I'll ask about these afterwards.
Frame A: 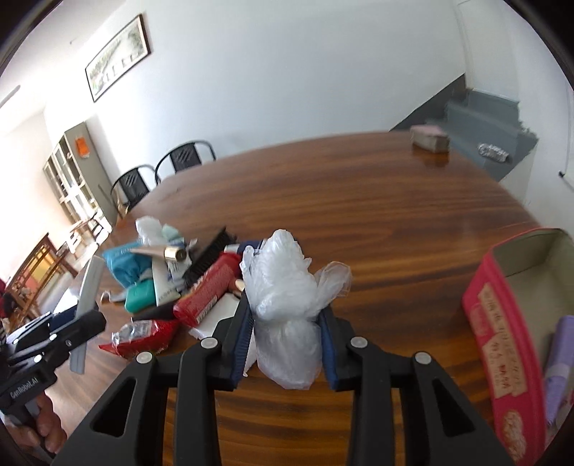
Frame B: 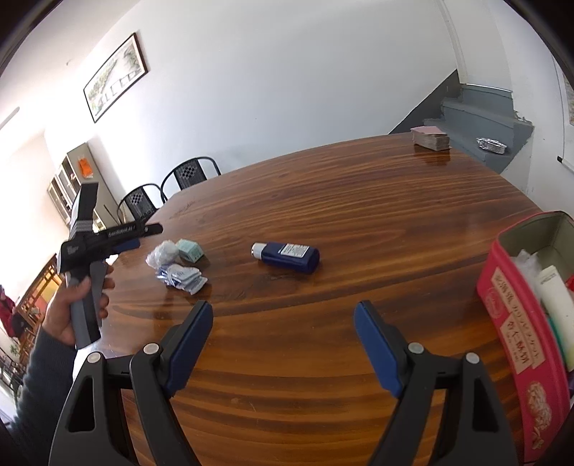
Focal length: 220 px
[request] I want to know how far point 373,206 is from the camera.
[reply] 31.3 cm
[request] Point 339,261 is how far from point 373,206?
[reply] 12.4 cm
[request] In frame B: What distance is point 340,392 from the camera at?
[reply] 13.7 cm
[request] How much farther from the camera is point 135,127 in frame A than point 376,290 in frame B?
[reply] 158.7 cm
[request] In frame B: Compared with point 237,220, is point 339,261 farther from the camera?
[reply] no
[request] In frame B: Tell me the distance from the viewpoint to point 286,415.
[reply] 13.3 cm
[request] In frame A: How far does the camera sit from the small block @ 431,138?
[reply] 39.9 cm
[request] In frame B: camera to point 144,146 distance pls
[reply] 190.4 cm
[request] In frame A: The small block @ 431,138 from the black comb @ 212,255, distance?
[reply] 53.7 cm
